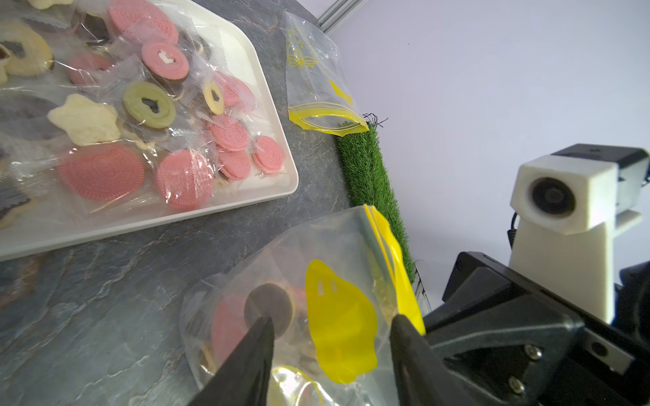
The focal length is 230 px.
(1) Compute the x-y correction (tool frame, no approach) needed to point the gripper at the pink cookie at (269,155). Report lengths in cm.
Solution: Left 7.4 cm, then up 0.4 cm
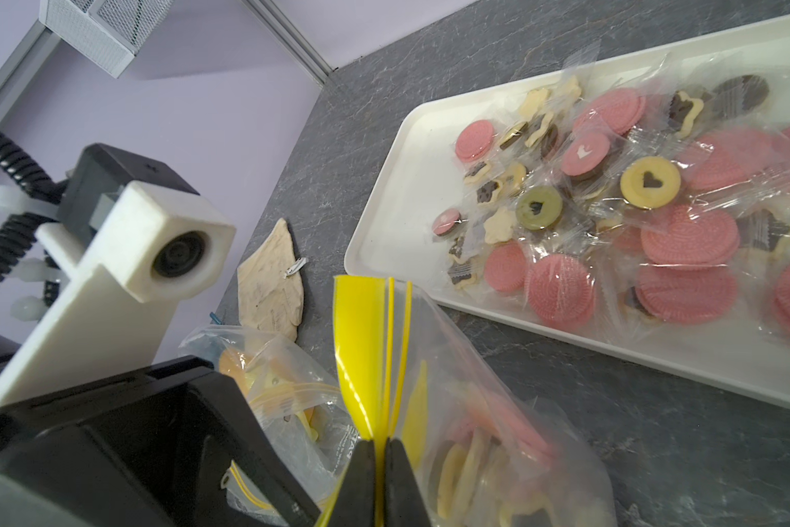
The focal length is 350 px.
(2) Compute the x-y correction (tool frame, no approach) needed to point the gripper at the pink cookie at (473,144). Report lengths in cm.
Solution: Right 10.2 cm, then up 3.1 cm
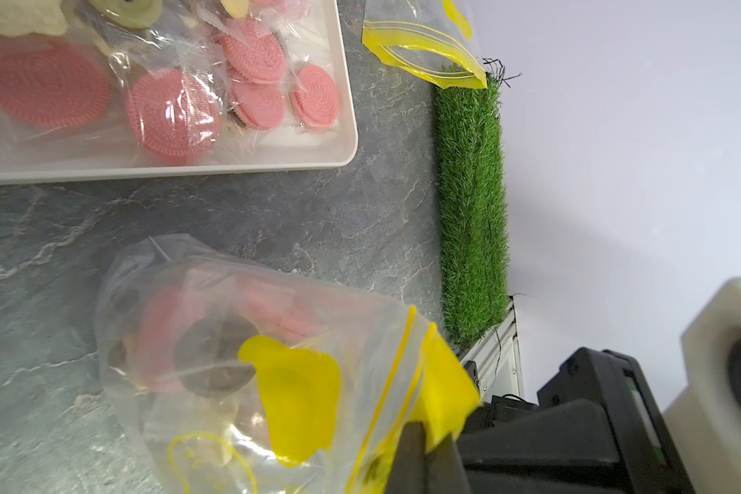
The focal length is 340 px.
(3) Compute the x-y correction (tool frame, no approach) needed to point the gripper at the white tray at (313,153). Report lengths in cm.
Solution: Left 8.6 cm, then up 2.5 cm
